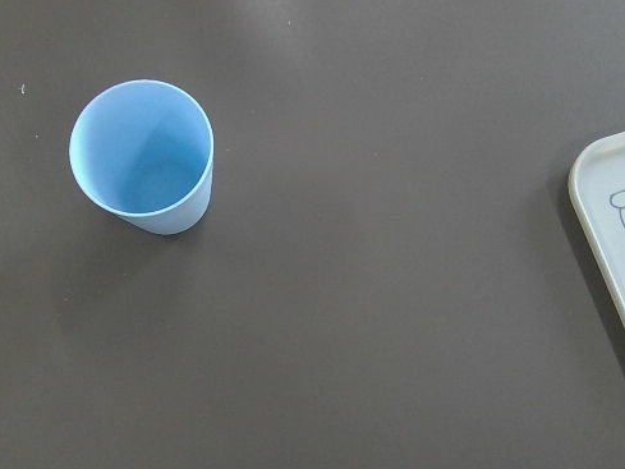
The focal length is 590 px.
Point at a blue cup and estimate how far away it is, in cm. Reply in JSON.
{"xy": [142, 142], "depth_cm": 37.5}
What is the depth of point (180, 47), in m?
0.42
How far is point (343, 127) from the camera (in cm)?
40.8
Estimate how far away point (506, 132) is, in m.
0.41
